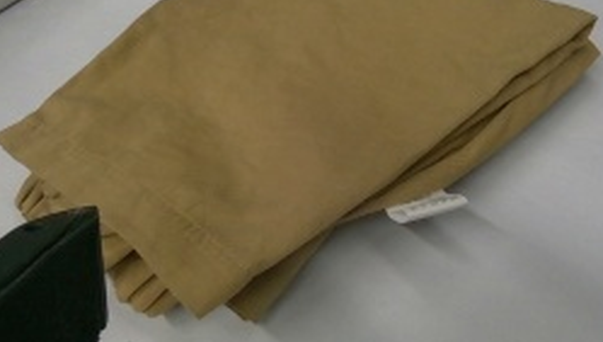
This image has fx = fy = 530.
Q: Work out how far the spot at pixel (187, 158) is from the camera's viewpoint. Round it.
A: 21 centimeters.
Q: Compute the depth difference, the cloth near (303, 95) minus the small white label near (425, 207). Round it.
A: 4 centimeters.
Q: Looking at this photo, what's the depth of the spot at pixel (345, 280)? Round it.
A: 20 centimeters.
